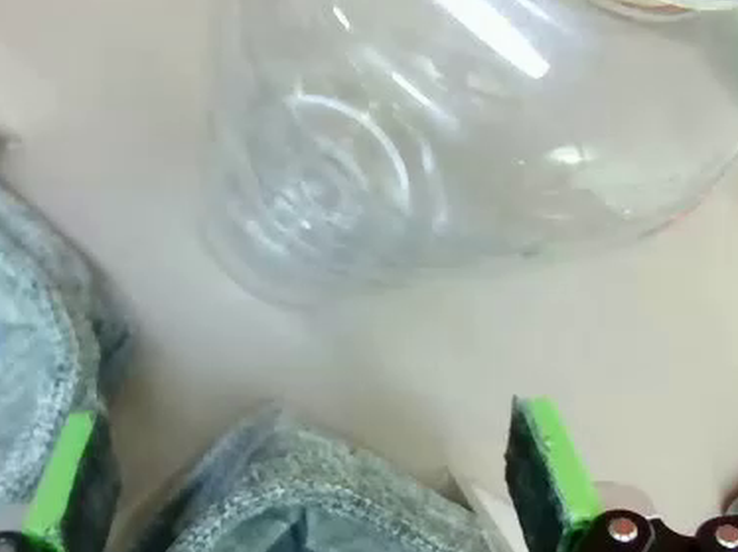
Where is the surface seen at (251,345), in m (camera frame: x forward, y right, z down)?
(0.256, -0.042, 0.025)

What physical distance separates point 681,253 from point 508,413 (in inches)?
4.30

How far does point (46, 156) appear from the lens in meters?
0.242

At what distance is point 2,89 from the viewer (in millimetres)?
240

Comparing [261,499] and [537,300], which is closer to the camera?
[261,499]

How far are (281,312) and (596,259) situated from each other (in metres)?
0.133

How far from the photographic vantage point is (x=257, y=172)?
0.855ft

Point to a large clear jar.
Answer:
(508, 28)

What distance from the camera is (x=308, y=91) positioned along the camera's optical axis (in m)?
0.262

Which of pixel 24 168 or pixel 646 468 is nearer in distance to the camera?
pixel 24 168

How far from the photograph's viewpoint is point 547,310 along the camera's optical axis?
0.935ft

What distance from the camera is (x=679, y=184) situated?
11.98 inches

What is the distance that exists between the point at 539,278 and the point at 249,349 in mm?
118

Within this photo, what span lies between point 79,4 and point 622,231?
24.1cm

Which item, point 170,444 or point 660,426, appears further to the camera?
point 660,426

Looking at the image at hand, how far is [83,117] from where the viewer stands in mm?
247

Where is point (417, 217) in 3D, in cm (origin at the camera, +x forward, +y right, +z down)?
(27.1, 1.8, -2.2)

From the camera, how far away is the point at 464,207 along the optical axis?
0.275 m
